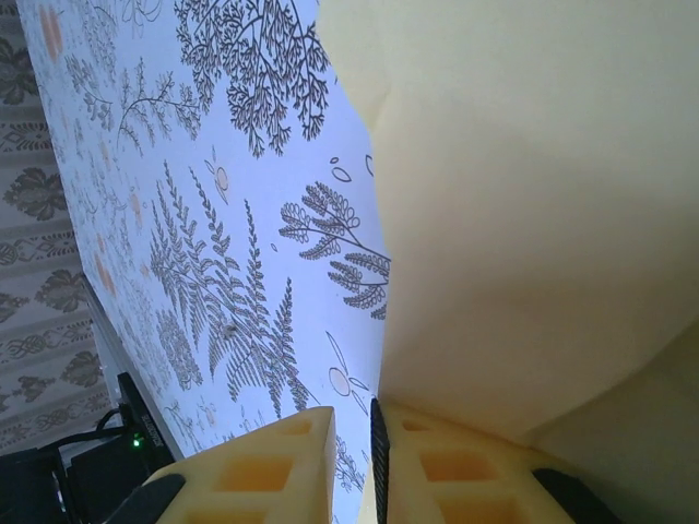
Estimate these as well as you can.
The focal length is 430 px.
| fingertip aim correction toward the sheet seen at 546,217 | 0.025 meters right, 0.053 meters up. |
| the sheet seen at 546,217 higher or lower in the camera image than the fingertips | Higher. |
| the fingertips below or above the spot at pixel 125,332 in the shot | Below. |
